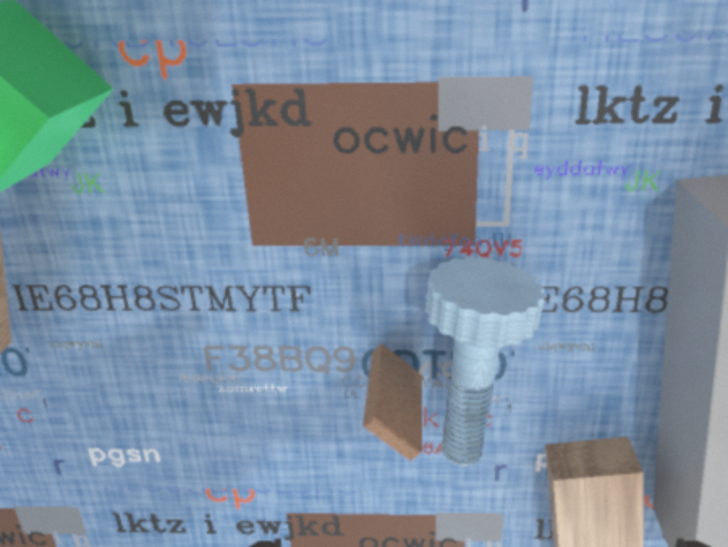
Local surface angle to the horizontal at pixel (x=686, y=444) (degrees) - 90°
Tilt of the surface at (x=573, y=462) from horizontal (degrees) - 90°
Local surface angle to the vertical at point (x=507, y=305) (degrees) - 1°
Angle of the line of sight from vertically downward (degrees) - 29°
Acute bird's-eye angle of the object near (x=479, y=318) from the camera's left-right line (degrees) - 87°
